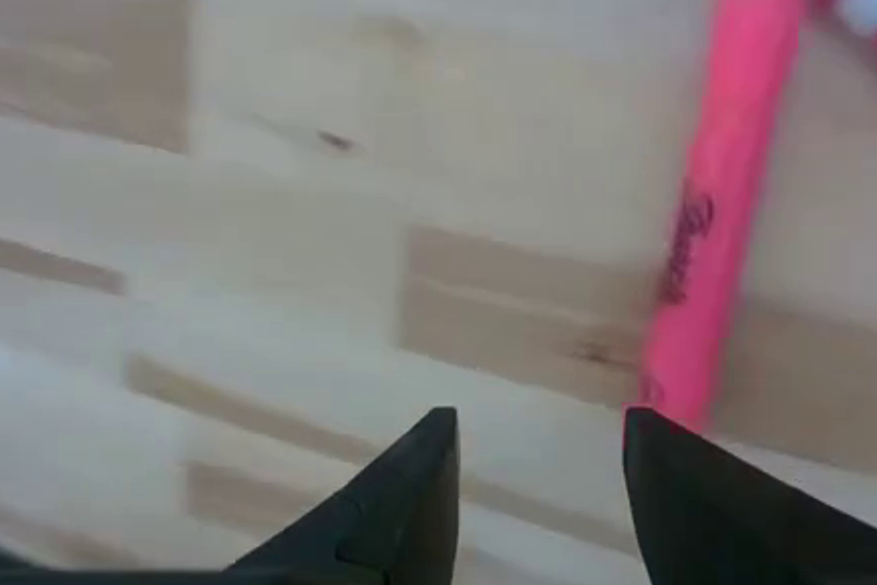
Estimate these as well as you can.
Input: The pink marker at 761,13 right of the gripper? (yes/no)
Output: Yes.
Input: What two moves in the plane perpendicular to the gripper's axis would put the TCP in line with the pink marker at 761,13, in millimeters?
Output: 45 to the right and 67 up
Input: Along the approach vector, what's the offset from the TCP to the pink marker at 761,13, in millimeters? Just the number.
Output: 46
